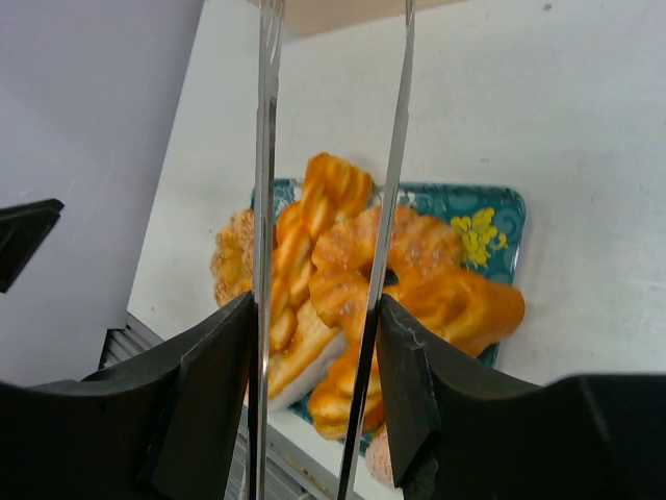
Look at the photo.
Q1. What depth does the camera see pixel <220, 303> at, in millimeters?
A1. 473 millimeters.

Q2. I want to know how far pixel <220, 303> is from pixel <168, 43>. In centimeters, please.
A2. 66.7 centimeters.

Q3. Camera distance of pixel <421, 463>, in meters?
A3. 0.075 meters.

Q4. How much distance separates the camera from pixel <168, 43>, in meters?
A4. 0.852 meters.

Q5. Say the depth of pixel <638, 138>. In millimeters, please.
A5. 293 millimeters.

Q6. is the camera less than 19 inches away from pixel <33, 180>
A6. Nope.

